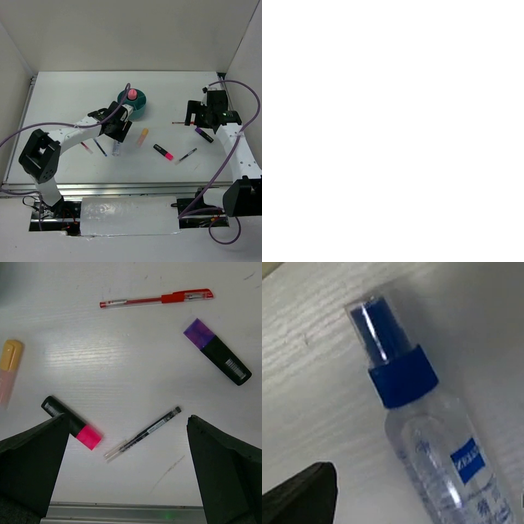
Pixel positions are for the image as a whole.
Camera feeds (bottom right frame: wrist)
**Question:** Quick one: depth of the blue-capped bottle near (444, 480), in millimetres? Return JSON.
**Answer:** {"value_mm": 181}

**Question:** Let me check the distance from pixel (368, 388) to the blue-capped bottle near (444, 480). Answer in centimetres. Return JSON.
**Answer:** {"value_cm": 5.1}

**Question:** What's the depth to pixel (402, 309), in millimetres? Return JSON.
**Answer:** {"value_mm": 194}

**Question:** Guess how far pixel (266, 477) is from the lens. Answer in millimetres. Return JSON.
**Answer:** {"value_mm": 225}

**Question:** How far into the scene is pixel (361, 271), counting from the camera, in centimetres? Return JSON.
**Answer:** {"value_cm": 19.2}

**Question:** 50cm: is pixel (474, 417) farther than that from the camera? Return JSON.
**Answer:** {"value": false}

